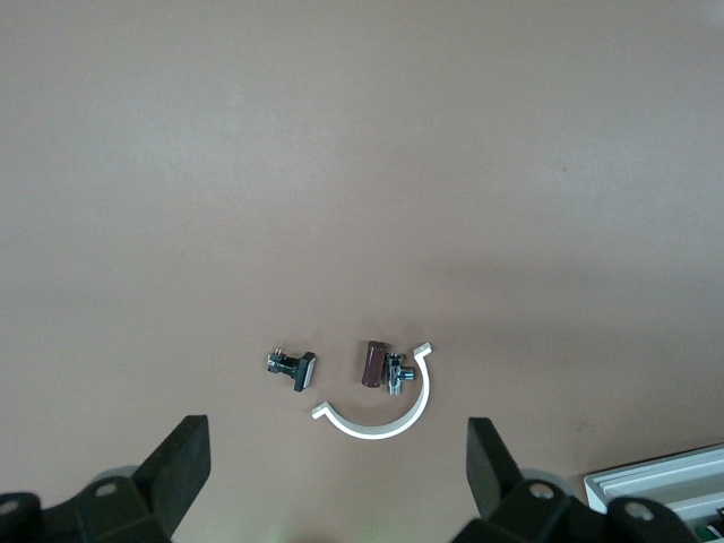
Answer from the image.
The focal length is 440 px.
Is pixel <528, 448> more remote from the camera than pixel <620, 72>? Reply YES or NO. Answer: YES
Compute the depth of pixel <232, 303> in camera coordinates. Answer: Approximately 63.0 cm.
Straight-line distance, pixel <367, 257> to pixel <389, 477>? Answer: That's roughly 34.6 cm.
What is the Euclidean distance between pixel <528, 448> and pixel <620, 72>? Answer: Just about 54.8 cm.
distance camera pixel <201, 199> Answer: Looks like 60.4 cm.
